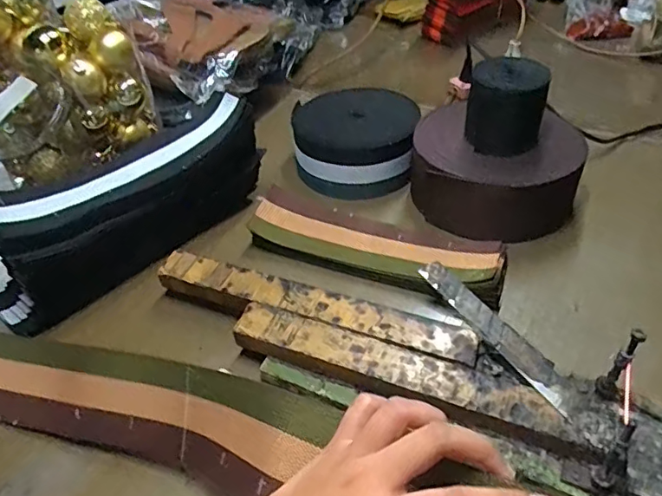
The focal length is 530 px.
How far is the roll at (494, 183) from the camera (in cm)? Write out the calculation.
Edges: (411, 163), (586, 163)
Real size: about 20.5 cm
Apparent size = 586 - 411 = 175 px
Depth = focal length * real size / apparent size = 530 * 20.5 / 175 = 62.1 cm
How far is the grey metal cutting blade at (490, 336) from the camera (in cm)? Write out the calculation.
Edges: (417, 272), (569, 416)
Real size: about 18.1 cm
Apparent size = sqrt((569 - 417)^2 + (416 - 272)^2) = 209 px
Depth = focal length * real size / apparent size = 530 * 18.1 / 209 = 45.9 cm
